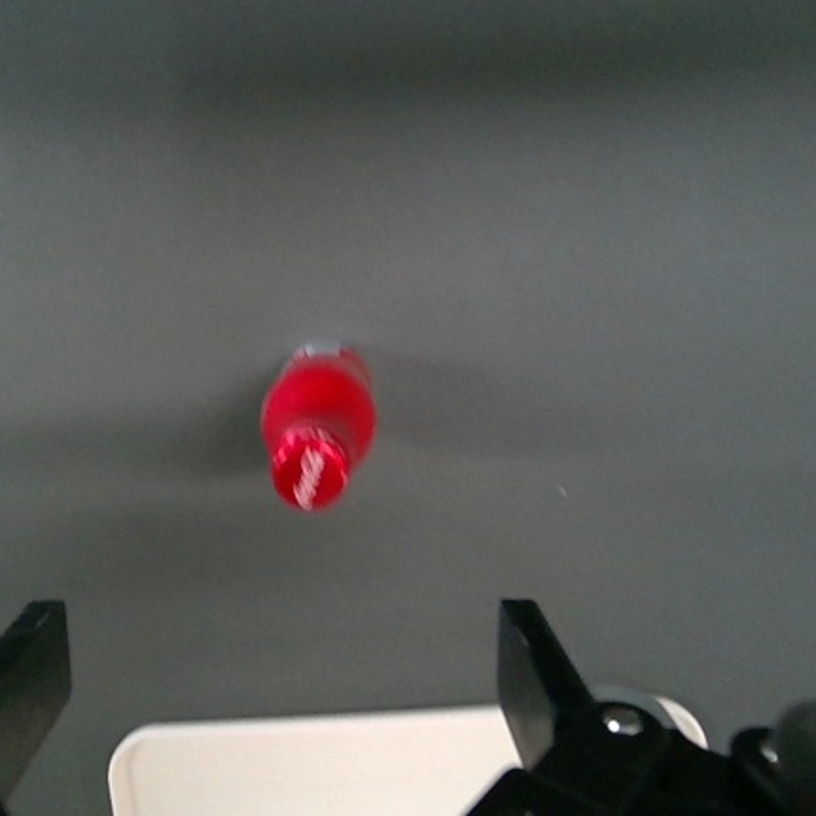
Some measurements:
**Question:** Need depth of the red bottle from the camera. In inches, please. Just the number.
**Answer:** 11.4

